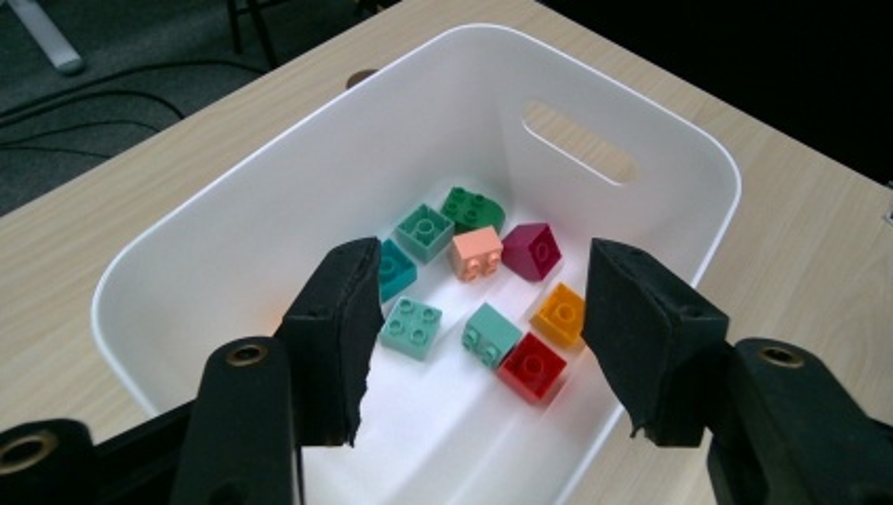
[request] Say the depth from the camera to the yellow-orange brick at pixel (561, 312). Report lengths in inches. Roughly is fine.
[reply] 12 inches.
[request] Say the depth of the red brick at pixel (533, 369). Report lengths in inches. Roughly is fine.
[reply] 12 inches.
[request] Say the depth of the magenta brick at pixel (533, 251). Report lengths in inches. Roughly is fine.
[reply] 13 inches.
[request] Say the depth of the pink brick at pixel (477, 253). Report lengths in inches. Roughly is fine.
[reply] 12 inches.
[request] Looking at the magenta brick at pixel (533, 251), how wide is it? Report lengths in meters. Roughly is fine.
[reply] 0.04 meters.
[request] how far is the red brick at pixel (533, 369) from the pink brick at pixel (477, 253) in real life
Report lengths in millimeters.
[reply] 85 millimeters.
